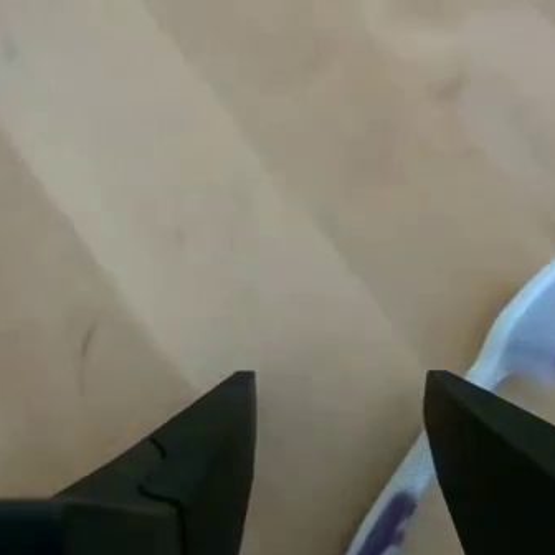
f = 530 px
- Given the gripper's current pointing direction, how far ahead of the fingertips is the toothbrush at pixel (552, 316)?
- 12 millimetres more.
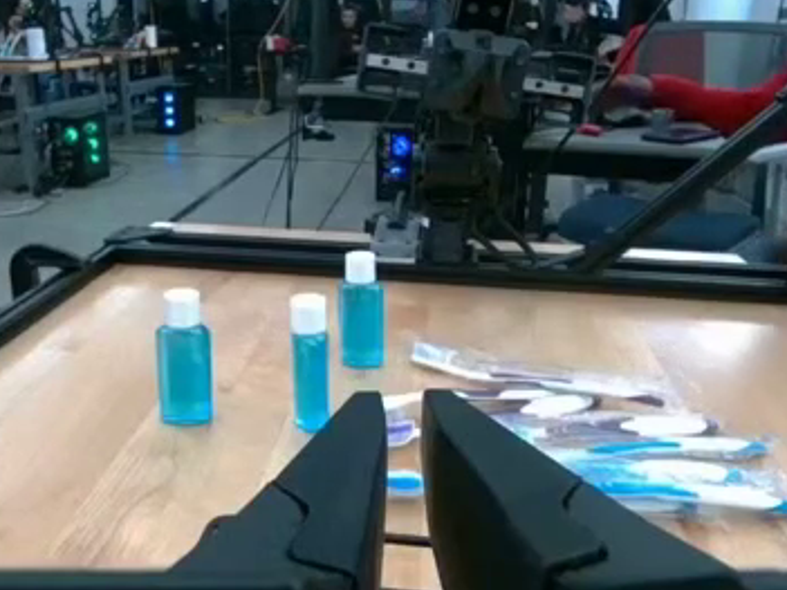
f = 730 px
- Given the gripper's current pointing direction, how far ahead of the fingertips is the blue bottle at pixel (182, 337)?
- 328 millimetres more.
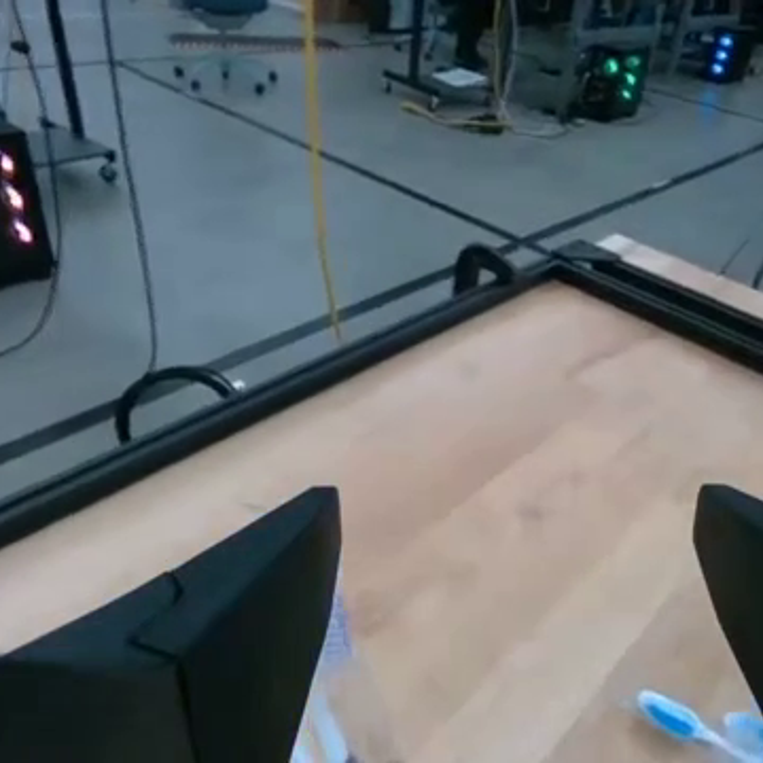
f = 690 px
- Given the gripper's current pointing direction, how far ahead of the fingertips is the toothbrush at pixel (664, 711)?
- 182 millimetres more.
